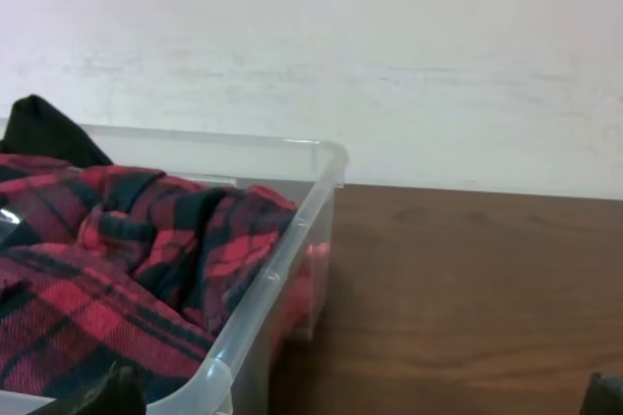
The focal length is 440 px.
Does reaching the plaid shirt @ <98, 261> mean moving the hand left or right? left
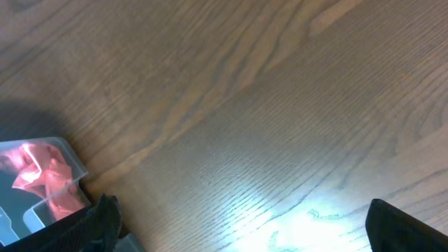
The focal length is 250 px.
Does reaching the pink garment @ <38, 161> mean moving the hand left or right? left
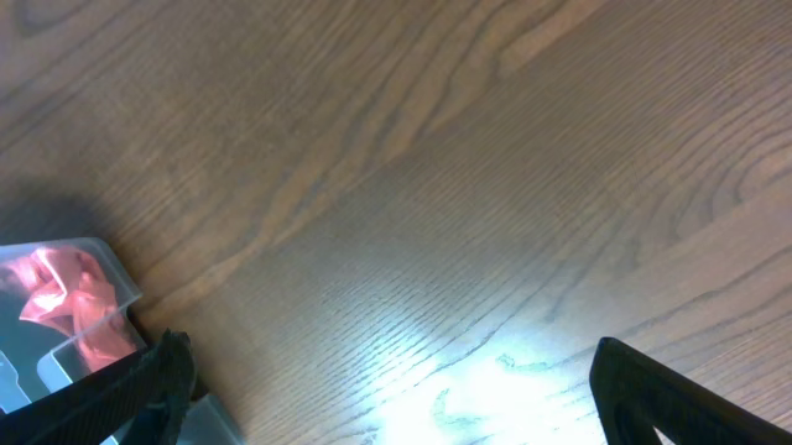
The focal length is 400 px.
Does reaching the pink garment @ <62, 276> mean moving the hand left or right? left
